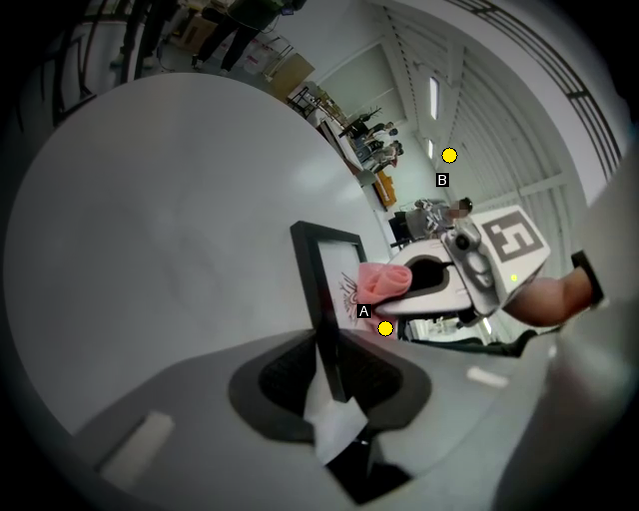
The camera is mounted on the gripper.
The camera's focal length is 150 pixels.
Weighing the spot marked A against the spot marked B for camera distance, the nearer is the spot marked A.
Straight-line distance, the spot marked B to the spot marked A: 543.9 cm.
